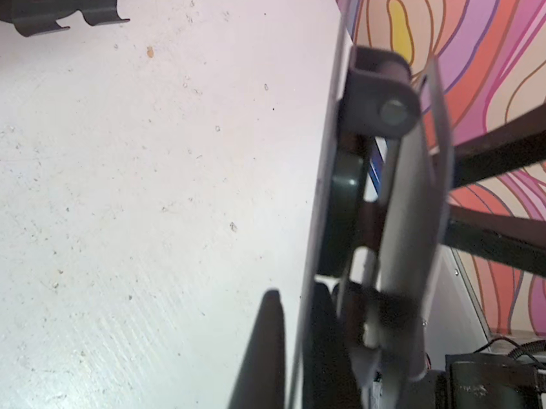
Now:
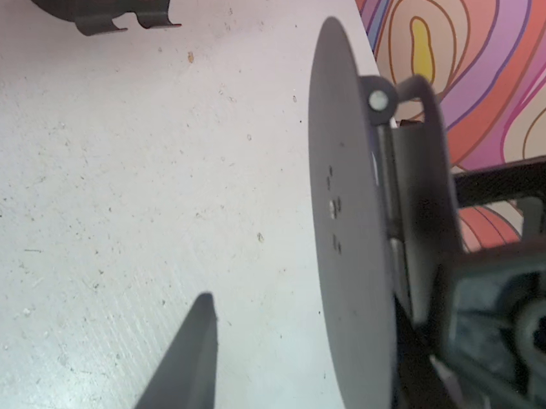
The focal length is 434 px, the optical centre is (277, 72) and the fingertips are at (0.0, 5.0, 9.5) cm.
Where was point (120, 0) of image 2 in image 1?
out of view
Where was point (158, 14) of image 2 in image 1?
[105, 10]
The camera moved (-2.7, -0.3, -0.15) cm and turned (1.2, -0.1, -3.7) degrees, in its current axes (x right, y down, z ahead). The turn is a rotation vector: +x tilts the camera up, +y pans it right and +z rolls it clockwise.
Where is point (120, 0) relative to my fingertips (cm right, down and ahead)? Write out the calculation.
In image 1: out of view, so can't triangulate
Depth ≈ 22.9 cm
Right of the camera ≈ -8.3 cm
Down from the camera ≈ -3.6 cm
From the fingertips = (right, down, depth) - fingertips = (-8.3, -3.6, 22.9) - (0.0, 5.0, 9.5) = (-8.3, -8.6, 13.4) cm
Would the fingertips close on that exact spot? no
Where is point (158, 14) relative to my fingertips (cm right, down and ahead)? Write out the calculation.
In image 1: (105, 10)
Lens distortion: small
Without the rotation = (105, 10) rotated by (-1.2, 0.1, 3.7) degrees = (110, 8)
Parallax in x = 110 - 158 = -48 px
Pixels from centre = 110 - 277 = -167 px
Depth = (focal length · move right - pixels from centre · move ahead) / parallax = (434 · (-2.7) - (-167) · (-0.15)) / (-48) = (-1171.8 - 25.05) / (-48) = -1196.85 / (-48) = 24.9 cm
Right of the camera ≈ -6.8 cm
Down from the camera ≈ -3.1 cm
From the fingertips = (right, down, depth) - fingertips = (-6.8, -3.1, 24.9) - (0.0, 5.0, 9.5) = (-6.8, -8.1, 15.4) cm
Would the fingertips close on that exact spot? no
